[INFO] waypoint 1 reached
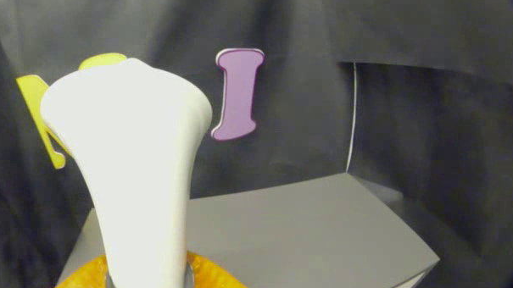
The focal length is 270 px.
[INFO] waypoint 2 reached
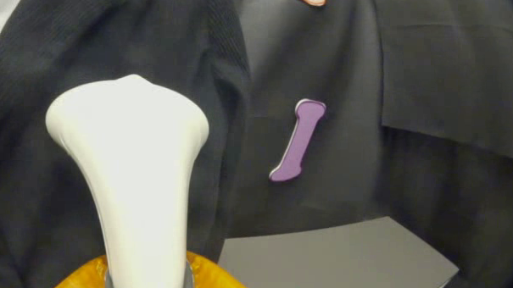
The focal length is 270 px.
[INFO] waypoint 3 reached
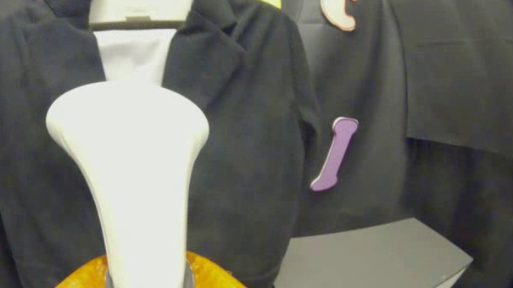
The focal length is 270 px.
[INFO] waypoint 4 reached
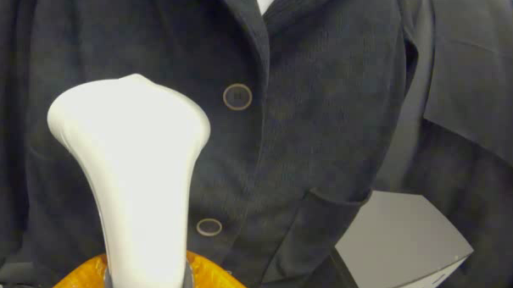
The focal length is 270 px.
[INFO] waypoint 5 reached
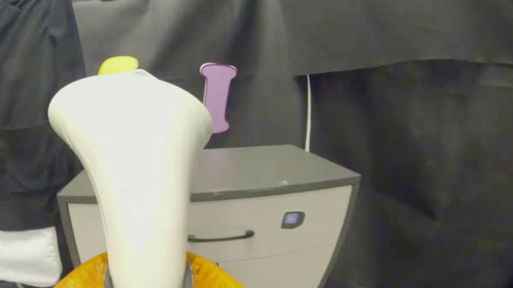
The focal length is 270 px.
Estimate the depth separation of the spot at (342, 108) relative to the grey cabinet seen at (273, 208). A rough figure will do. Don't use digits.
forty-six centimetres
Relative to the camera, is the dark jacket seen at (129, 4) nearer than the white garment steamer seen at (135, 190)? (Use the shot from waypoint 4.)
no
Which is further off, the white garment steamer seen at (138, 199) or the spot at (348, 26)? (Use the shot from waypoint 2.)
the spot at (348, 26)
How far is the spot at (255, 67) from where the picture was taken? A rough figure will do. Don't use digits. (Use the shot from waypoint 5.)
one hundred four centimetres
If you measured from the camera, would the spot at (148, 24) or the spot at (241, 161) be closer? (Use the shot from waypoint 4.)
the spot at (148, 24)
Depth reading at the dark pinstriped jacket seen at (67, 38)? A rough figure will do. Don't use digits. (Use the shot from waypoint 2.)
fourteen centimetres
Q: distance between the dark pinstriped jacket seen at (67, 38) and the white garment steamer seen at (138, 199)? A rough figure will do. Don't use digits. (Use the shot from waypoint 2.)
thirteen centimetres
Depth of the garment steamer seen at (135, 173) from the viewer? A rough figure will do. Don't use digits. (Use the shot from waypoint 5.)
eleven centimetres
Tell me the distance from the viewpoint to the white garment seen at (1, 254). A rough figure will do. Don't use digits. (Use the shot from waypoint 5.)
thirty-three centimetres
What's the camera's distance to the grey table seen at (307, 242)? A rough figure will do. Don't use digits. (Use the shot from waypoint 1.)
thirty-seven centimetres
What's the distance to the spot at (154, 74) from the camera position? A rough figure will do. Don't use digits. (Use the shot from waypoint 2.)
eighteen centimetres
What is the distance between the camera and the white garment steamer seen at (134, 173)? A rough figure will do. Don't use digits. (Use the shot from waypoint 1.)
eleven centimetres
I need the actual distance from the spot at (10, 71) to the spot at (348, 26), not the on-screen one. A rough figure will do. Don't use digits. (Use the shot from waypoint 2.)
ninety-six centimetres
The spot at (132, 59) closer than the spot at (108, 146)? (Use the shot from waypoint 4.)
no
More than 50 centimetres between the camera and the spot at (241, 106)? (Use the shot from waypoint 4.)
no
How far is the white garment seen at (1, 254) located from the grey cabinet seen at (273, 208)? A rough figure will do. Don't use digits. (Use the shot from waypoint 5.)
fifty-seven centimetres
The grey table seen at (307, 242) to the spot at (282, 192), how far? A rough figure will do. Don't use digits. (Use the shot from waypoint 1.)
fifteen centimetres
